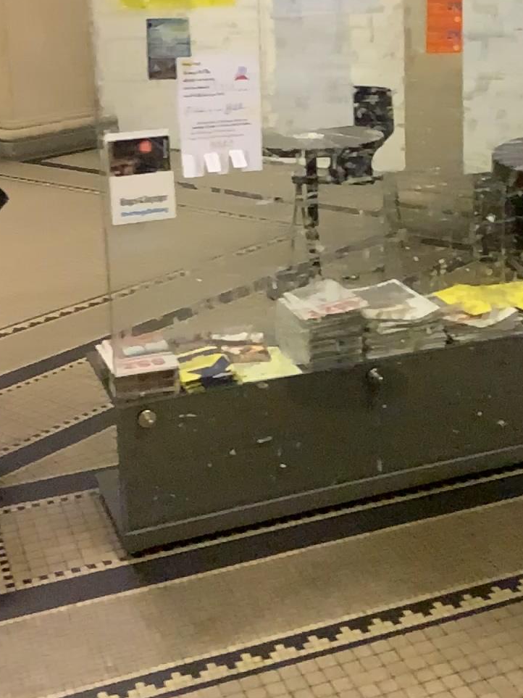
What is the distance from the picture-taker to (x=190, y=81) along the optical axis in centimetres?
278

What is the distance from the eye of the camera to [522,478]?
3.39 meters

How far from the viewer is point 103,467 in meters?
3.45

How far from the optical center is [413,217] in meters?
3.08

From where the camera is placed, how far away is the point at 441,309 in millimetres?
3301

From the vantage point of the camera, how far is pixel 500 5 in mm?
2993

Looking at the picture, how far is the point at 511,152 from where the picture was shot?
233 centimetres

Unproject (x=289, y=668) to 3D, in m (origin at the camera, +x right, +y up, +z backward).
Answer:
(0.06, -0.69, -2.63)

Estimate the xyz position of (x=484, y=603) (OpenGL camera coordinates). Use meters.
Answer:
(0.53, -0.60, -2.81)

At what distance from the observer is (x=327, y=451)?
10.7 feet

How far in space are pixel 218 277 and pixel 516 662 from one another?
46.2 inches

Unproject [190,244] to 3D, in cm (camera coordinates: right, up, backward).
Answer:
(-18, 26, -293)

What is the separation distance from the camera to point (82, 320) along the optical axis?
4883 mm

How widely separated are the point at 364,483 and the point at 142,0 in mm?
1483
